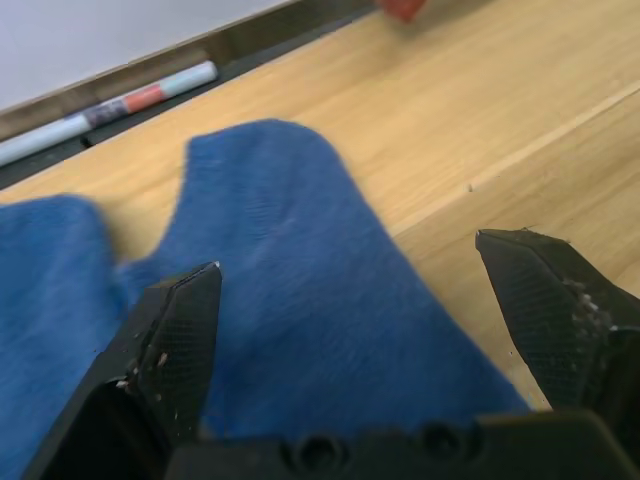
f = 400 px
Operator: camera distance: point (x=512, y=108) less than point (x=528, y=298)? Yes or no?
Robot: No
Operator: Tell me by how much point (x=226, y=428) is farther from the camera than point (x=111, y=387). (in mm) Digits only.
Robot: 53
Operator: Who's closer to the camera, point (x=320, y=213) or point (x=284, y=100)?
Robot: point (x=320, y=213)
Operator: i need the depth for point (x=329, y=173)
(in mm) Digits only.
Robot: 157
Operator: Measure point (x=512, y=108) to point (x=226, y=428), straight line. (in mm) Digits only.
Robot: 173
